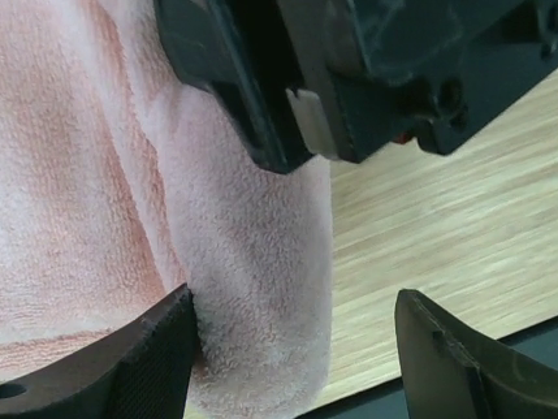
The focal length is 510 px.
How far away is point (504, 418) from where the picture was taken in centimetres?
6.9

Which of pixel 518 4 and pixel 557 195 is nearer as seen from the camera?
pixel 518 4

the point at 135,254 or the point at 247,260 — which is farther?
the point at 135,254

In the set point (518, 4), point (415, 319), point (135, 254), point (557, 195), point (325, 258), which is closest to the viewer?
point (518, 4)

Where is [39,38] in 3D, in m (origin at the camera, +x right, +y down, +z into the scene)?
(-0.071, -0.051, 0.159)

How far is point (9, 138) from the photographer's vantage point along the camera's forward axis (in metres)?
0.162

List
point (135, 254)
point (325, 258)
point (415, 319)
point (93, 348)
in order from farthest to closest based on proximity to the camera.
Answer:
point (135, 254), point (325, 258), point (415, 319), point (93, 348)

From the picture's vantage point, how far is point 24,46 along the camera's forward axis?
15.9cm

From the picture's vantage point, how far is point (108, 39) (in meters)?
0.153

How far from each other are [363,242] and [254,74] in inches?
5.58

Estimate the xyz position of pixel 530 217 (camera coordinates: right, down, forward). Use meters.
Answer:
(0.102, 0.003, 0.201)

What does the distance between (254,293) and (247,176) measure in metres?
0.032

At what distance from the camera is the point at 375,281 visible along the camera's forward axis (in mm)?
204

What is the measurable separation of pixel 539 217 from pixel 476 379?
0.467ft

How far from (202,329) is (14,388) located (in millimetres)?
70

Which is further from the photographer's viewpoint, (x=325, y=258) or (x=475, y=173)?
(x=475, y=173)

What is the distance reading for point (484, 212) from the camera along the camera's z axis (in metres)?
0.199

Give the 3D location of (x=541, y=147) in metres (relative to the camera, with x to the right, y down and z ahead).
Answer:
(0.102, -0.024, 0.194)

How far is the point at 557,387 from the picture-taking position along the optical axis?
0.243 feet

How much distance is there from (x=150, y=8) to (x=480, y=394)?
4.72 inches

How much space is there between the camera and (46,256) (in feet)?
0.566

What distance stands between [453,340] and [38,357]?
0.495 feet

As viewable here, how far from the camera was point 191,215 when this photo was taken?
140 millimetres
